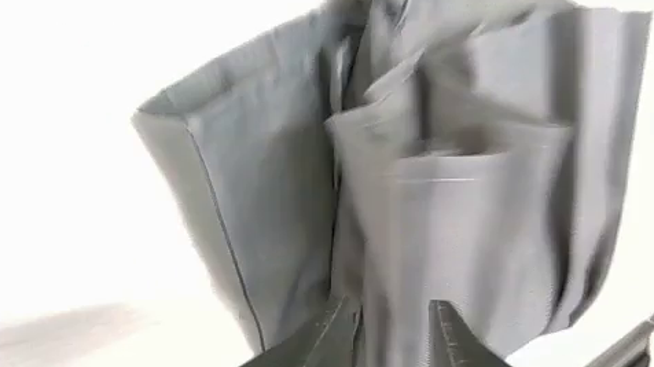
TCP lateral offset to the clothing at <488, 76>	4 centimeters right
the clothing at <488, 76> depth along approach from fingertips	16 centimeters
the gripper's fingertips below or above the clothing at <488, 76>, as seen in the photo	below
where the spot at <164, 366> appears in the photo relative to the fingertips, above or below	below
